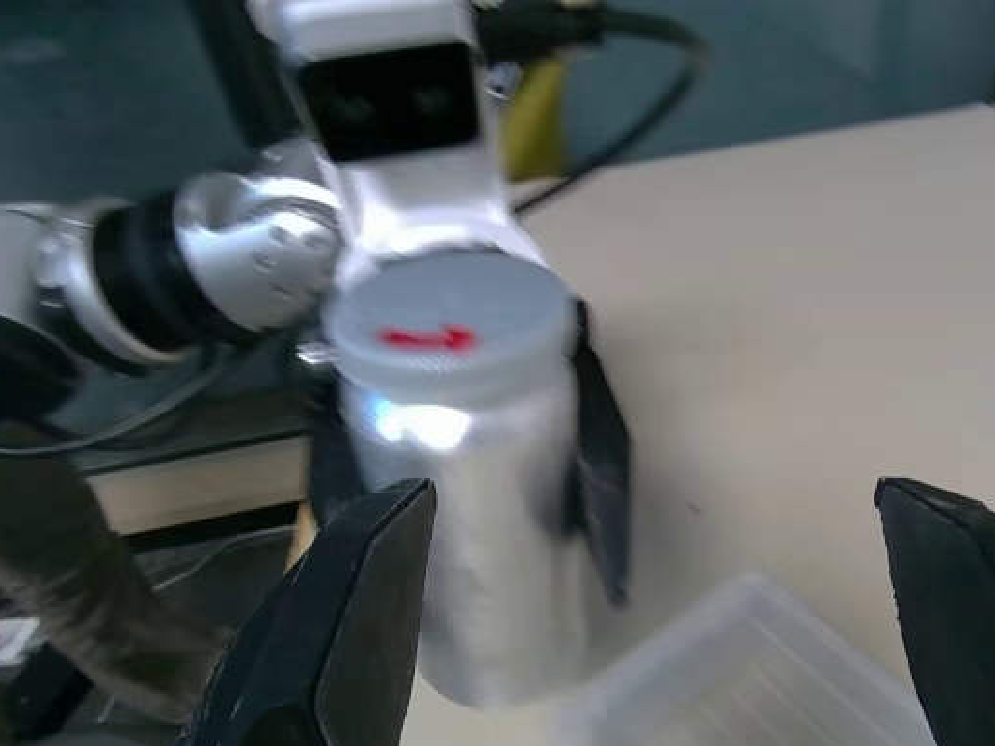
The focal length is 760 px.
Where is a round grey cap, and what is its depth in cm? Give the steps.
Location: (456, 346)
Opposite edges: (329, 334), (573, 313)
Span in pixels = √((573 - 329)² + (334 - 313)²) = 245 px
Actual span ≈ 5.3 cm
Distance from the camera = focal length · actual span / span in pixels = 760 · 5.3 / 245 = 16.4 cm
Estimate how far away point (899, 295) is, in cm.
49.7
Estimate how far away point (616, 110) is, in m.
1.077
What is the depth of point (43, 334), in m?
0.265
